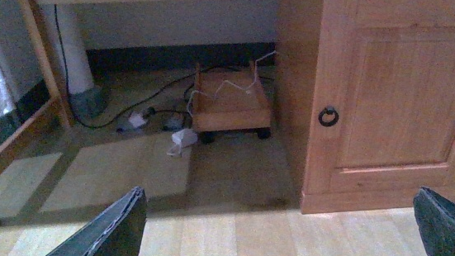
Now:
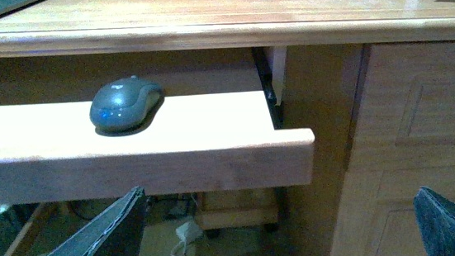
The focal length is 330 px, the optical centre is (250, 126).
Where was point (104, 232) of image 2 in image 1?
on the gripper
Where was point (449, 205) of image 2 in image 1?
on the gripper
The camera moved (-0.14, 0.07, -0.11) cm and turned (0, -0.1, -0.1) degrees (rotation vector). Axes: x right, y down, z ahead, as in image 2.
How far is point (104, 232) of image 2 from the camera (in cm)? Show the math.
Match in image 1: it moves with the camera, so can't triangulate
Depth ~ 7.8 cm
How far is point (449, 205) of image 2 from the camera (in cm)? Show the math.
Match in image 1: it moves with the camera, so can't triangulate
Depth ~ 8.9 cm
